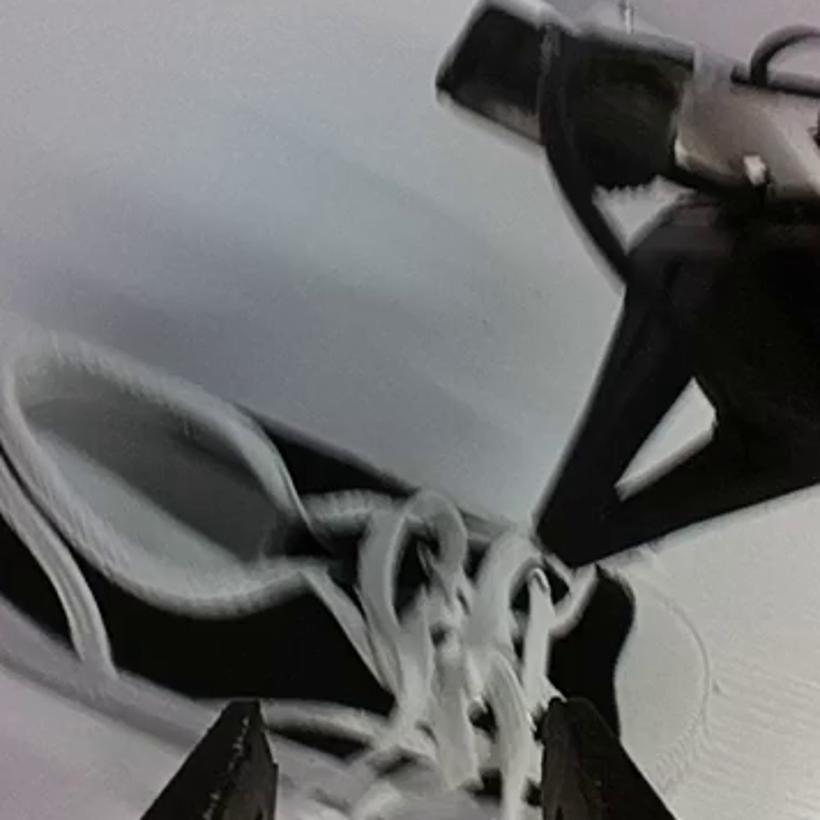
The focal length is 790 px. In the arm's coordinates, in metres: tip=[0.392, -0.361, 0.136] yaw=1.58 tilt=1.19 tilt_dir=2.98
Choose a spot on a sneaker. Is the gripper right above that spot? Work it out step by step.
Sneaker: at (137, 590)
Spot straight below the gripper: (223, 817)
Error right in the picture ≈ -0.035 m
Error up in the picture ≈ 0.040 m
Picture right, in the arm's axes = (cos(yaw), sin(yaw)) = (cos(1.58), sin(1.58)) = (-0.009, 1.000)
Picture up, in the arm's axes = (-sin(yaw), cos(yaw)) = (-1.000, -0.009)
Move = error right × picture right + error up × picture up = -0.035 × (-0.009, 1.000) + 0.040 × (-1.000, -0.009) = (-0.040, -0.035) m
Target = tip + move = (0.392, -0.361) + (-0.040, -0.035) = (0.352, -0.396) m
Distance to move = √((-0.040)² + (-0.035)²) = 0.053 m
Lined up (within 0.02 m)? 0.053 ≥ 0.02, so no
